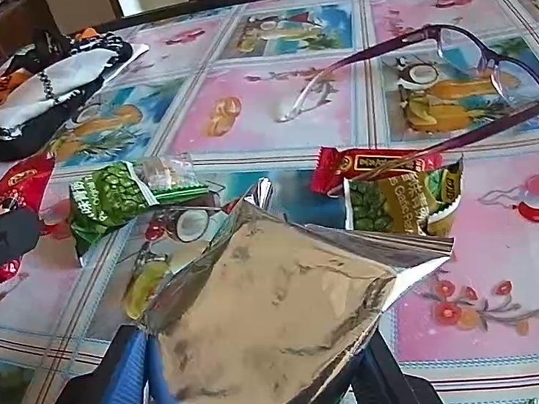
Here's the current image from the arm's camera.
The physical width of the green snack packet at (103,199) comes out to 1.9 inches.
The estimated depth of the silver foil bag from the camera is 4.2 inches.
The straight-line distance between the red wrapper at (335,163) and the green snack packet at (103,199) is 5.1 inches.
